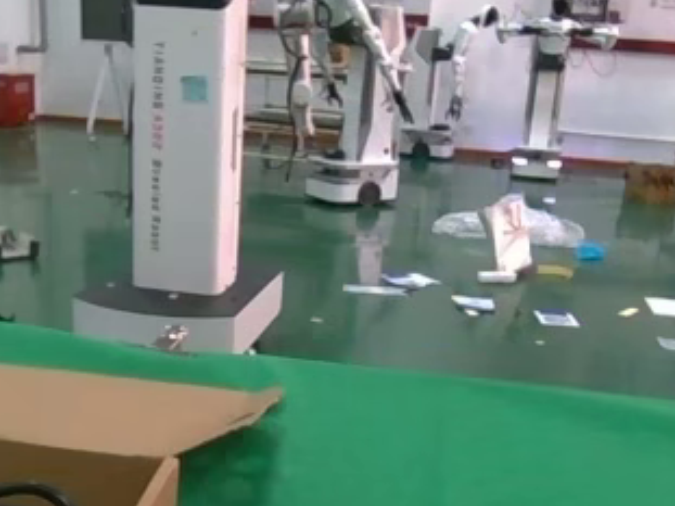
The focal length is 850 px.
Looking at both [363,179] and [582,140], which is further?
[582,140]

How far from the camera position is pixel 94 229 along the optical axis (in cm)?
476.8

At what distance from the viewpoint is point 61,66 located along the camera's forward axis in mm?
7173

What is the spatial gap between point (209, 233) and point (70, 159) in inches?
171.56

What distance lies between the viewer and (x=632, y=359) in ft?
10.219

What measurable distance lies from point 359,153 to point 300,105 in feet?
1.682

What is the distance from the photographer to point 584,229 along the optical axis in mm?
5242

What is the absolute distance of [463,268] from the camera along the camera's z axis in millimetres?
4169

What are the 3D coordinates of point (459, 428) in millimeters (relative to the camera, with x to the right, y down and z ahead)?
(97, 141, 673)

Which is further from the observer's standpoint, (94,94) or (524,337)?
(94,94)

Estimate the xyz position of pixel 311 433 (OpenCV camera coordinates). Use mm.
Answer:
(-20, 139, 645)

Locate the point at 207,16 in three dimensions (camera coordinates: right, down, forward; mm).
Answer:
(-366, -656, 2455)

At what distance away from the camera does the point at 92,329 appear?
2528 mm

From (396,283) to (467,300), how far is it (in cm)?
34.2

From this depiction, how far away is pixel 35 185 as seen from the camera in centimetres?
571.8

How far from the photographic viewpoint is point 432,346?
3098 mm

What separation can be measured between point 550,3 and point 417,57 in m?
1.034

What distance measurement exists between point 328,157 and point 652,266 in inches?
78.19

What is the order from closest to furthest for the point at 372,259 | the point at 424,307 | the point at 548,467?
the point at 548,467 → the point at 424,307 → the point at 372,259

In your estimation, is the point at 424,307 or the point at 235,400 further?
the point at 424,307

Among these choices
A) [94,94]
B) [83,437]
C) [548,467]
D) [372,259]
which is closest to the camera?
[83,437]

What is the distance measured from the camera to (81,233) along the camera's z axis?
4643 mm

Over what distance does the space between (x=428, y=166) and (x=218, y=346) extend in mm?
4504
